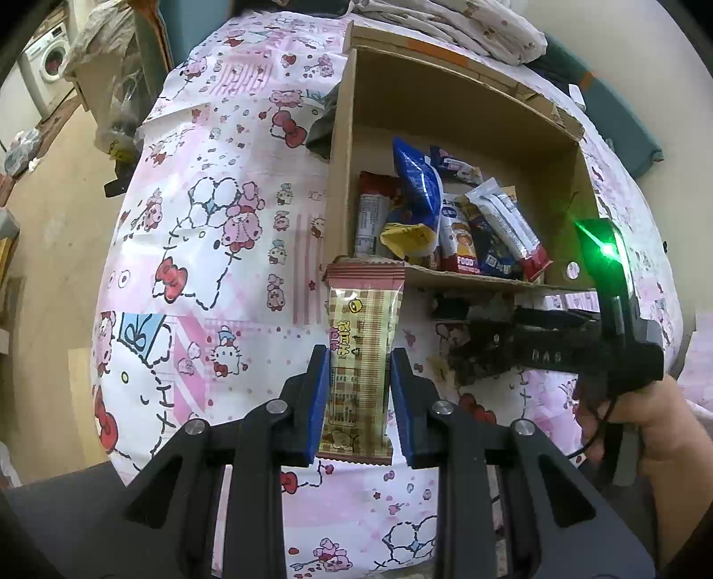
Query: Taking the blue bag seen at x=416, y=187 as the reference, how far behind it is the dark brown packet seen at x=496, y=251 in depth?
A) 91 millimeters B) 42 millimeters
Result: B
Query: Which one is closer to the lens, the tan checked snack bar seen at x=362, y=356 or the cardboard box seen at x=445, y=106, in this image?
A) the cardboard box B) the tan checked snack bar
Result: B
Query: Compute the depth of the pink cartoon-print cloth seen at x=214, y=232 in camera coordinates.
A) 113 millimeters B) 217 millimeters C) 420 millimeters D) 58 millimeters
Result: B
Query: is the surface at x=155, y=103 closer than 200 millimeters to the camera
A) No B) Yes
Result: A
Query: depth of the surface at x=367, y=385
A) 262 millimeters B) 112 millimeters C) 171 millimeters
Result: B
